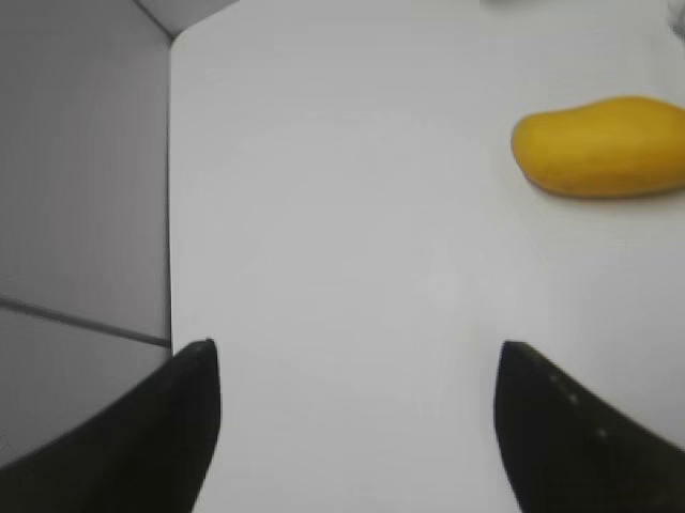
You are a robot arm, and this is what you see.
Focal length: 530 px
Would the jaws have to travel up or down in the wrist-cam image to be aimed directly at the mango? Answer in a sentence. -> In the wrist camera frame, the gripper points at the mango by going up.
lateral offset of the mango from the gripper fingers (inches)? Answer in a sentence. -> To be in line with the mango, the fingertips should slide 6.0in to the right.
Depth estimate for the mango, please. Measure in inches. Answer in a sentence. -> The picture puts the mango at a depth of 12.6in.
